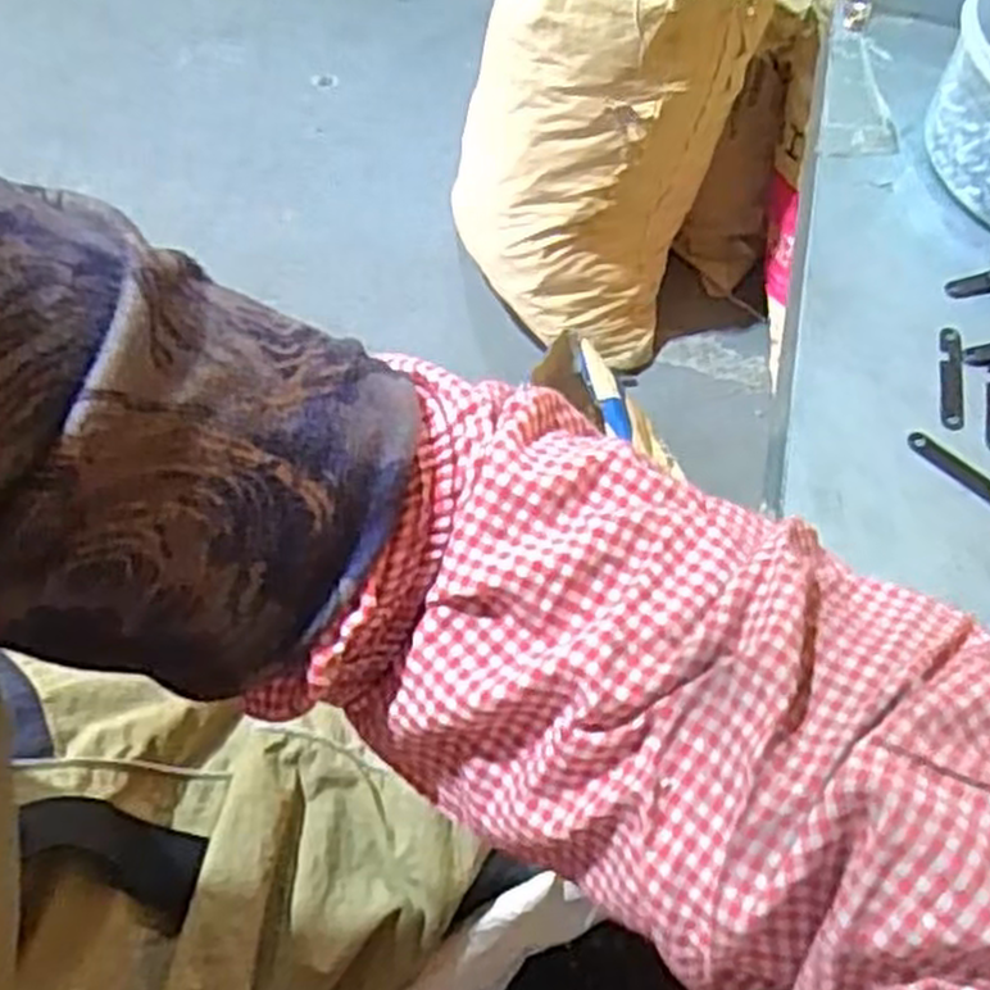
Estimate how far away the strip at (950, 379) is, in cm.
40.7
